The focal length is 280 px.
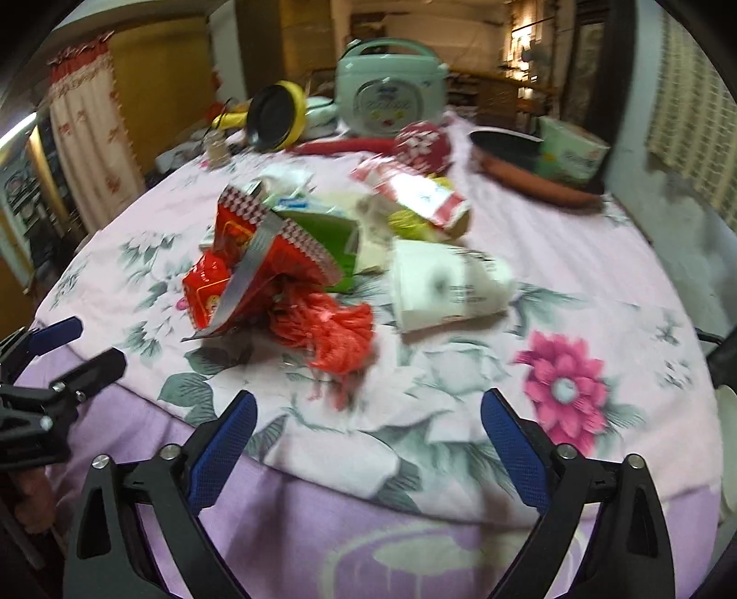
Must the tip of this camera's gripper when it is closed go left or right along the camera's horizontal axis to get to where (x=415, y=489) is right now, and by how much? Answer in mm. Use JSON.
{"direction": "right", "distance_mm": 21}

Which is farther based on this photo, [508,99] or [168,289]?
[508,99]

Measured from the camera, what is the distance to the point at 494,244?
25.0cm

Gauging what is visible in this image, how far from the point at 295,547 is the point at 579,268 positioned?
33.0 cm

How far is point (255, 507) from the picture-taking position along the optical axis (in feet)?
0.397

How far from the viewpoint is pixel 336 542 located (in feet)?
0.365

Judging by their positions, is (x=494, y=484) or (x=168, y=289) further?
(x=168, y=289)

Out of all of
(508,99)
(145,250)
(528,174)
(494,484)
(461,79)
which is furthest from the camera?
(461,79)

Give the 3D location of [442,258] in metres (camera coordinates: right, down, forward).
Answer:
(0.051, -0.039, 0.191)

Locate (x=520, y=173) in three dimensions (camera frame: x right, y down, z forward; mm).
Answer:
(201, -188, 308)

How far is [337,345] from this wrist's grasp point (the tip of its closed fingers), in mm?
30

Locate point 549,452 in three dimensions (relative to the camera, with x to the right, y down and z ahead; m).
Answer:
(0.054, 0.042, 0.065)

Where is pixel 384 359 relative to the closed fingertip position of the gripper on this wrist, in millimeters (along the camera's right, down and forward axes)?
(8, -8, 49)

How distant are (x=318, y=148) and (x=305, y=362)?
40.1 cm

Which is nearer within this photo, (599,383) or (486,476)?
(486,476)

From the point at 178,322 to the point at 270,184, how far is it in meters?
0.157

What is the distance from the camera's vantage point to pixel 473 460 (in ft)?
0.438

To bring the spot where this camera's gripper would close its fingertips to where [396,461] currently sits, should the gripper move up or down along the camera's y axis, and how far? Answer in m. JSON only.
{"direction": "down", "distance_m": 0.038}

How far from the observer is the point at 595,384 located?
0.153 m

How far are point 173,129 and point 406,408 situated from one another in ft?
7.967

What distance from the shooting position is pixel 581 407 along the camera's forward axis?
145 mm

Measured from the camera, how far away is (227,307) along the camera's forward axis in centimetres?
13.7

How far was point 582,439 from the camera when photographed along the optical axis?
5.14 inches

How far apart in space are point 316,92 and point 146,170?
1582mm

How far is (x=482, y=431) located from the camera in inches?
5.66

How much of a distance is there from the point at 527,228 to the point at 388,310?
0.203 m

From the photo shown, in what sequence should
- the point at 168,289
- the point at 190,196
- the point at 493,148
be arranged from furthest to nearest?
the point at 493,148
the point at 190,196
the point at 168,289
